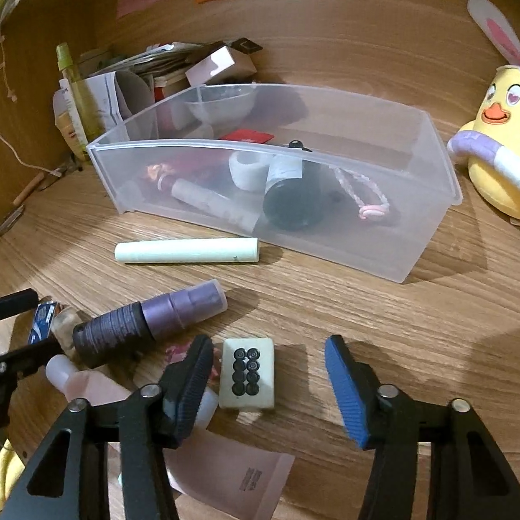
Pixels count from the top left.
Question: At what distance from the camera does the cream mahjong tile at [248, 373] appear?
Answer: 10.8 centimetres

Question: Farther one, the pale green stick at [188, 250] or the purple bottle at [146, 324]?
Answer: the pale green stick

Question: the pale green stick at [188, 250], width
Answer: 1.7 centimetres

